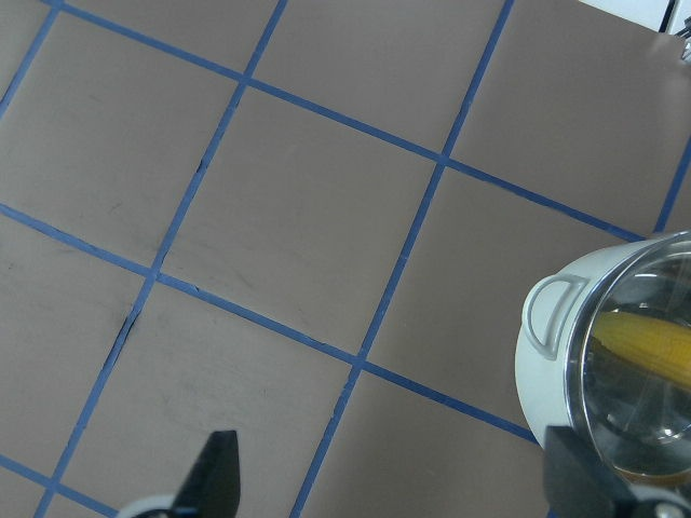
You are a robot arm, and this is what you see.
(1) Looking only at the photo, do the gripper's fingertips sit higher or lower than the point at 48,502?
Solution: Higher.
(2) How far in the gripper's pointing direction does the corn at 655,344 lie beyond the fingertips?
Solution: ~27.4 centimetres.
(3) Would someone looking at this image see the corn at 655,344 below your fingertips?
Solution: Nope.
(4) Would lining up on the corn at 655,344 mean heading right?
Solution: Yep.
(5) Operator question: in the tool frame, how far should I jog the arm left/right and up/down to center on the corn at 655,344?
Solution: 25.8 centimetres to the right; 4.6 centimetres down.
